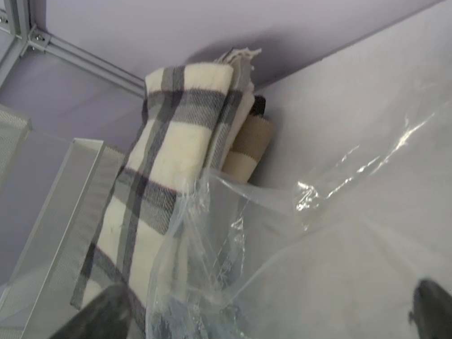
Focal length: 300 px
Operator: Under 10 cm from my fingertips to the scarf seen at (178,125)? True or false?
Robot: False.
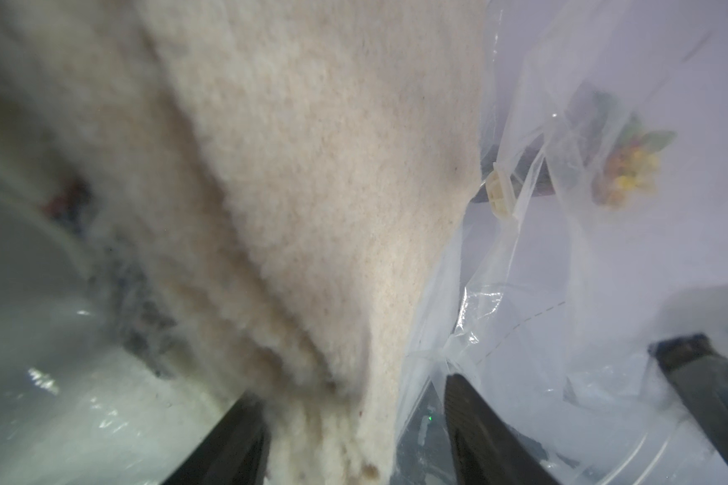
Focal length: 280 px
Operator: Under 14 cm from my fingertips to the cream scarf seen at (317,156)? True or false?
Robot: True.
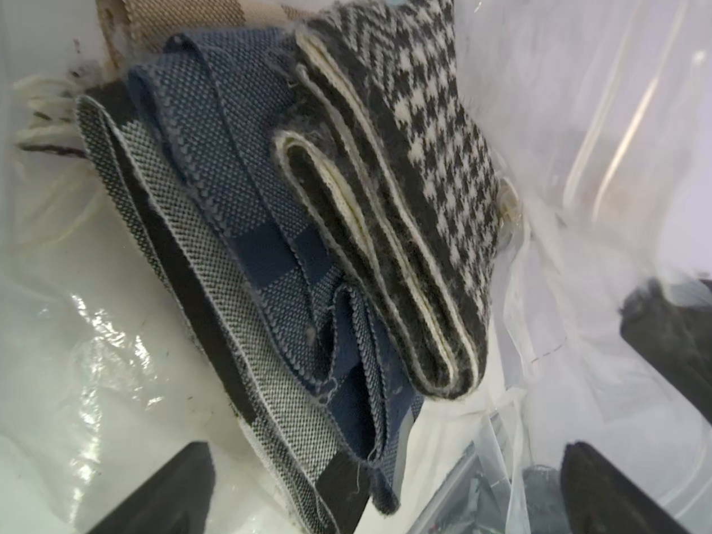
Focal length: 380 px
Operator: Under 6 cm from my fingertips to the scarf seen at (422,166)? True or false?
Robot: False.
